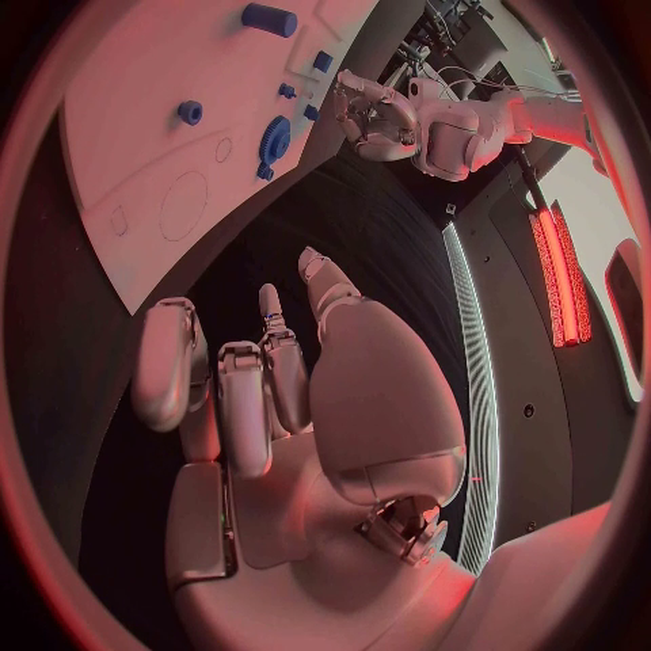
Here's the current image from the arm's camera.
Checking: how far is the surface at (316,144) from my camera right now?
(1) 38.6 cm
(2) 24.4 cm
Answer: (1) 38.6 cm
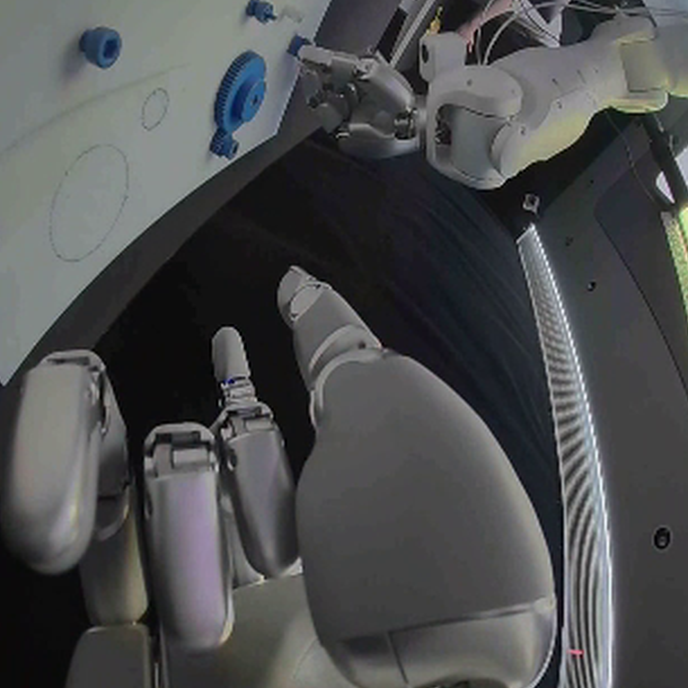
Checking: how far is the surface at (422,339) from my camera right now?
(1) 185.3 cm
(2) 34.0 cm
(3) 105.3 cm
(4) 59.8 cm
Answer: (3) 105.3 cm
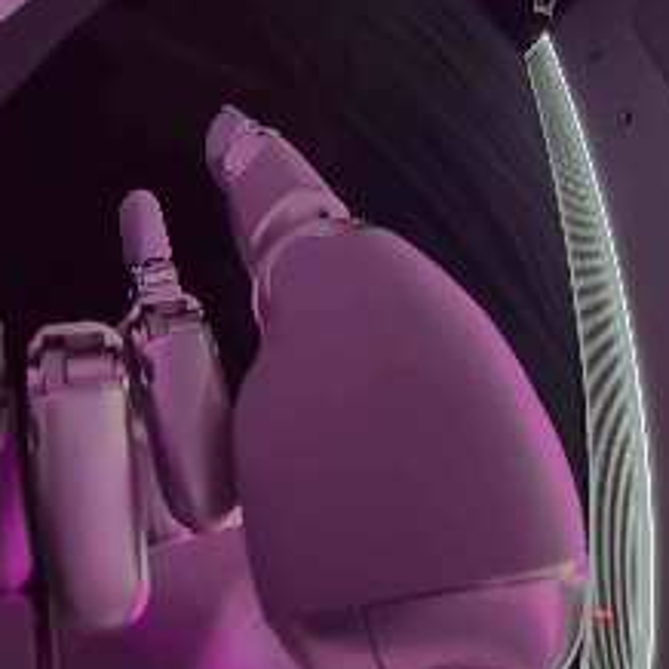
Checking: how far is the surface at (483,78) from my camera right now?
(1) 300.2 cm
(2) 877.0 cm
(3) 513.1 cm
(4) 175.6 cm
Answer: (4) 175.6 cm
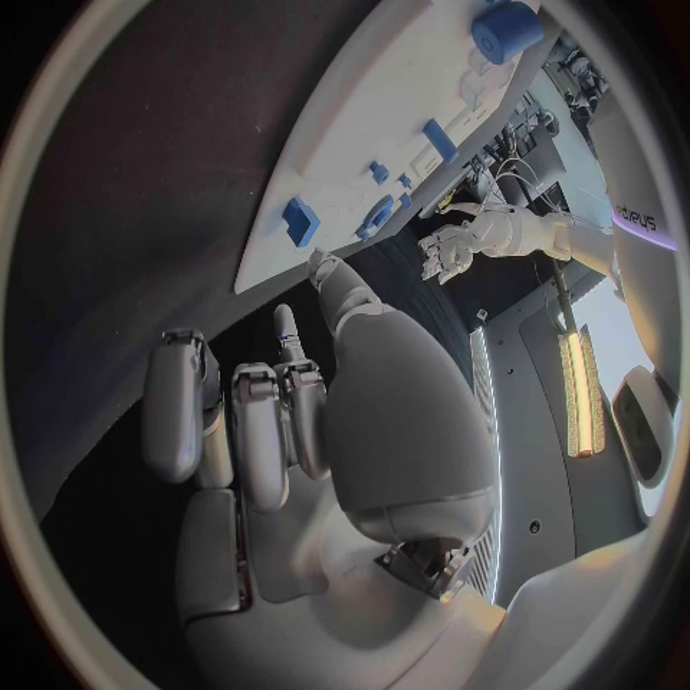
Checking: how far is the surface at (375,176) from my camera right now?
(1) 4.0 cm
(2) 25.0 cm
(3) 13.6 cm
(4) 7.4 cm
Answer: (3) 13.6 cm
